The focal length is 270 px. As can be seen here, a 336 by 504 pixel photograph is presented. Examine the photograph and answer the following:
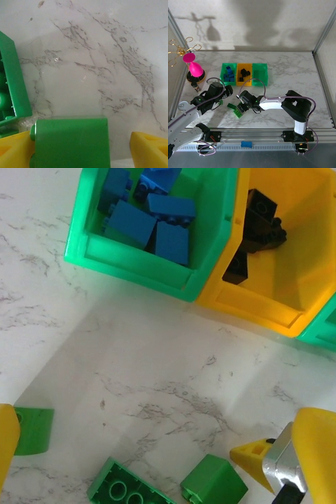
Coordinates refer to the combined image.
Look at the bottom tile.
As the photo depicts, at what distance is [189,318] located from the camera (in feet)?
0.93

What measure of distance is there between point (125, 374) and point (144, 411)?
0.04 m

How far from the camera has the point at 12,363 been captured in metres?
0.21

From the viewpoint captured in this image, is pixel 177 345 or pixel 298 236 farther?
pixel 298 236

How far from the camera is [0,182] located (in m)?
0.24

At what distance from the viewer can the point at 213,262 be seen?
0.23 m

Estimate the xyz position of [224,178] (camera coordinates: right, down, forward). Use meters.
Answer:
(0.050, -0.138, 0.241)

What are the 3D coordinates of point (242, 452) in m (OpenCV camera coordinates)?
(0.068, 0.106, 0.252)

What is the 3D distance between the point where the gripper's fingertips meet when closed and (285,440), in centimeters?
10.7

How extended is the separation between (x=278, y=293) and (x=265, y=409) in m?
0.13

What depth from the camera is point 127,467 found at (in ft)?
0.75

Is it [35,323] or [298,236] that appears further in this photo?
[298,236]

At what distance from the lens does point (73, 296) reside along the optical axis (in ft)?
0.80

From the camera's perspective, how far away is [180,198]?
0.27 m

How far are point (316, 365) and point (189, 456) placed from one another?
0.20m

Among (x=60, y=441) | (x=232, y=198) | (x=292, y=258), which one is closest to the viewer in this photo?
(x=60, y=441)

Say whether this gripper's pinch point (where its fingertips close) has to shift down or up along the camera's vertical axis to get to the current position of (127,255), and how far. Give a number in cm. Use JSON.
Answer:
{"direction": "up", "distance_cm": 9.6}

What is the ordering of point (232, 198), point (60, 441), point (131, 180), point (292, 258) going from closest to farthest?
point (60, 441) < point (232, 198) < point (131, 180) < point (292, 258)

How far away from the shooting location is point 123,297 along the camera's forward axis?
260mm

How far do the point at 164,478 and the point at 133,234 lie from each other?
216mm

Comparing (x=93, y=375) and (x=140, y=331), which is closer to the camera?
(x=93, y=375)

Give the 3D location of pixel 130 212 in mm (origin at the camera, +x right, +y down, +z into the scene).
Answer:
(-34, -111, 244)

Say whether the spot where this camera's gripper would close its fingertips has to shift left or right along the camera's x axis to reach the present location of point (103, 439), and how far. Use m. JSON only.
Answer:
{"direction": "left", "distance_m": 0.050}

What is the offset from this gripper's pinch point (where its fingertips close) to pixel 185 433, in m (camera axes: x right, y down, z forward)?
(0.021, 0.061, 0.160)

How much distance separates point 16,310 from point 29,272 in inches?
1.41

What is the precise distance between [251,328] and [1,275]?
25.3 cm

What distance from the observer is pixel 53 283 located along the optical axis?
0.24 meters
